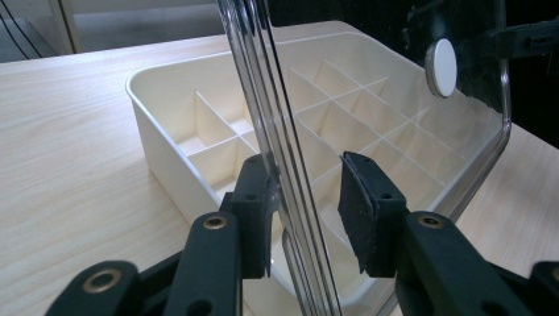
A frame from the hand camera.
Report the point-to-point distance between the lid near <277, 132> and the cream compartment box near <164, 152>. (Unit: centimetres) Number only.
12.5
quick check: the lid near <277, 132> or the cream compartment box near <164, 152> closer to cam?
lid
Depth to the spot at pixel <71, 20>, please. (Unit: centimetres) Number only.
116.1
